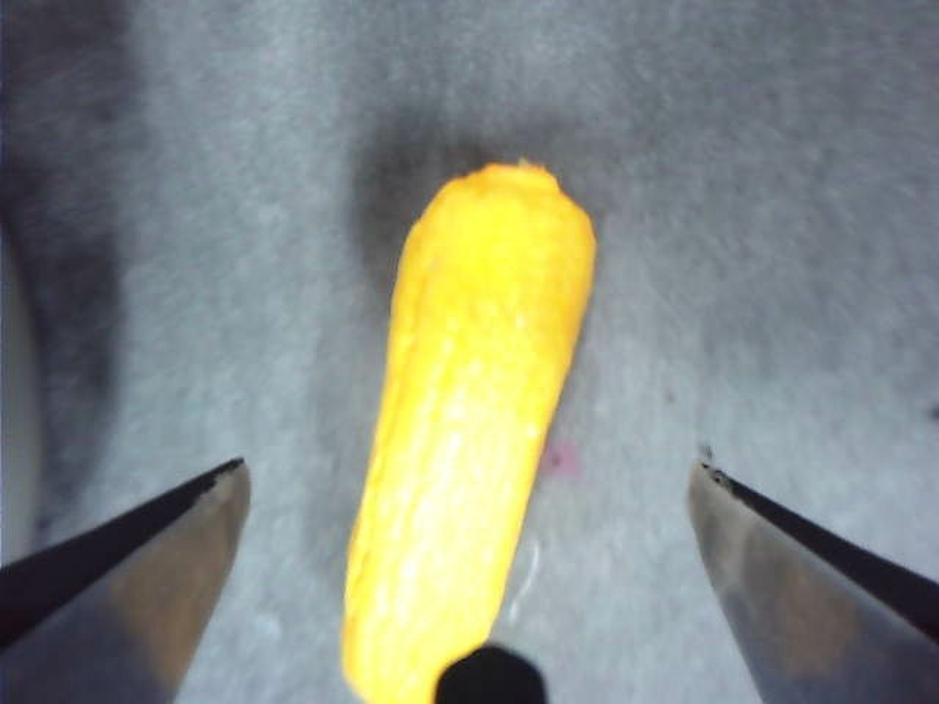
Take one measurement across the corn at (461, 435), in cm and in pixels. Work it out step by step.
Actual size ~ 3.7 cm
Edge pixels: (378, 420), (542, 451)
Apparent size = sqrt((542 - 378)**2 + (451 - 420)**2) = 167 px
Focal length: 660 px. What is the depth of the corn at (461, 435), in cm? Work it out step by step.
Distance from the camera = focal length * actual size / apparent size = 660 * 3.7 / 167 = 14.6 cm
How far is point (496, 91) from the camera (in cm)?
16.0
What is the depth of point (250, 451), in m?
0.188
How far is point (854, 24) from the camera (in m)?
0.145
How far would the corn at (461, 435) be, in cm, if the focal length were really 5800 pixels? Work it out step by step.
Distance from the camera = focal length * actual size / apparent size = 5800 * 3.7 / 167 = 128.5 cm
